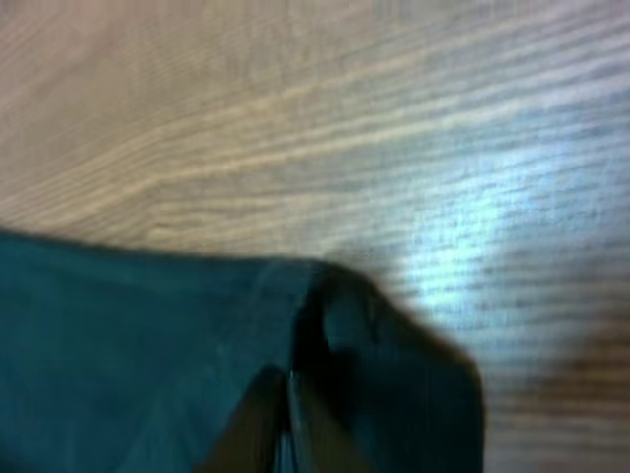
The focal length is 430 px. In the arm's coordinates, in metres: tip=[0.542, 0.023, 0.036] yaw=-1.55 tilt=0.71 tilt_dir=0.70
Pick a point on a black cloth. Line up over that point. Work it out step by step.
Black cloth: pixel (68, 356)
Spot straight below the gripper: (346, 360)
Gap right in the image: about -0.142 m
Gap up in the image: about -0.013 m
Image right, in the arm's axes = (cos(yaw), sin(yaw)) = (cos(-1.55), sin(-1.55)) = (0.021, -1.000)
Image up, in the arm's axes = (-sin(yaw), cos(yaw)) = (1.000, 0.021)
Move = gap right * image right + gap up * image up = -0.142 * (0.021, -1.000) + (-0.013) * (1.000, 0.021) = (-0.016, 0.142) m
New position = tip + move = (0.542, 0.023) + (-0.016, 0.142) = (0.526, 0.165) m
Length of the move = sqrt((-0.016)^2 + 0.142^2) = 0.143 m
Lined up already (within 0.02 m)? 0.143 >= 0.02, so no
